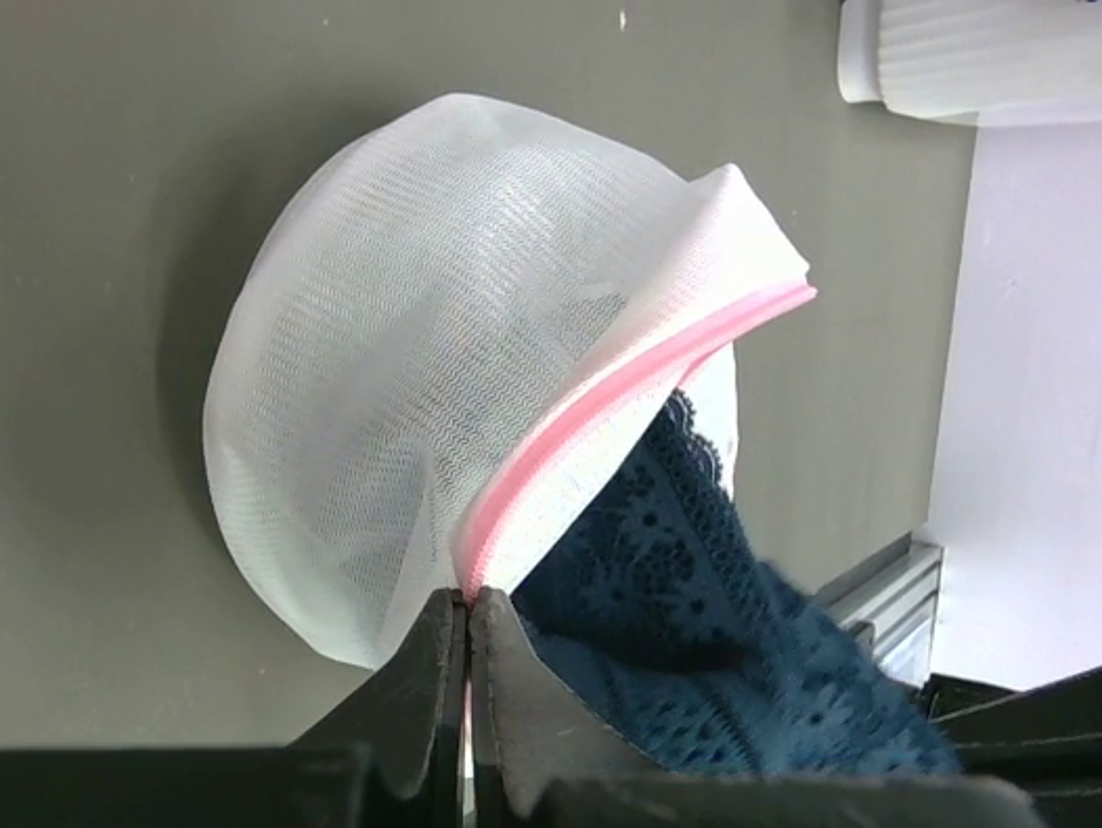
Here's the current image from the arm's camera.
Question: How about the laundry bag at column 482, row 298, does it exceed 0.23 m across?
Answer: no

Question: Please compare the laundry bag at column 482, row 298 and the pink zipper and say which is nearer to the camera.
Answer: the pink zipper

